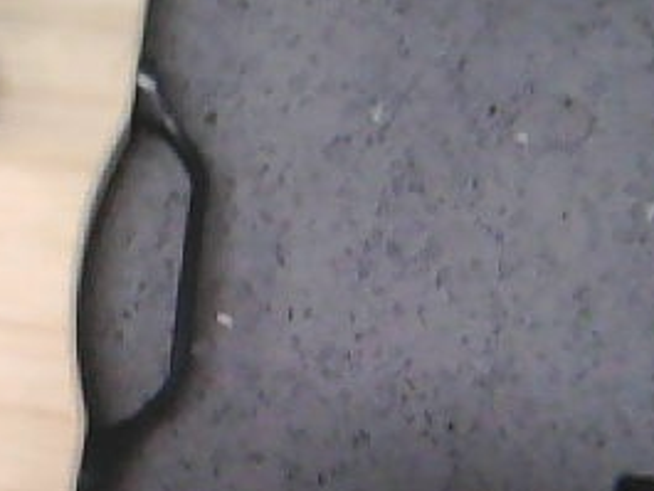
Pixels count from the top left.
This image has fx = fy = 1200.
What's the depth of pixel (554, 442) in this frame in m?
Around 0.291 meters.
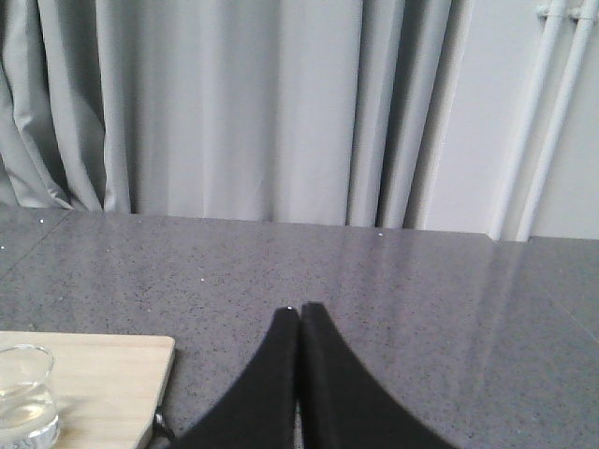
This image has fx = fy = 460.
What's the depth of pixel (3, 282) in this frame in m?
Around 0.522 meters.
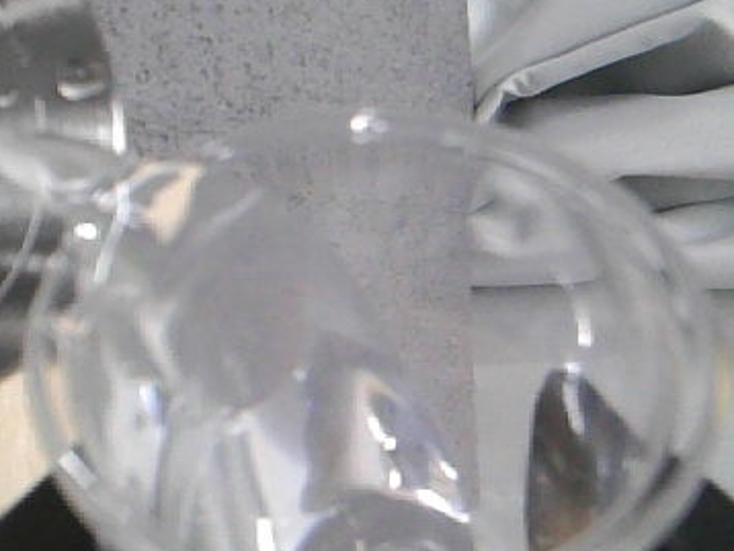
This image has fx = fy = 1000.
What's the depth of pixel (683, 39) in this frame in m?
Around 0.466 meters.
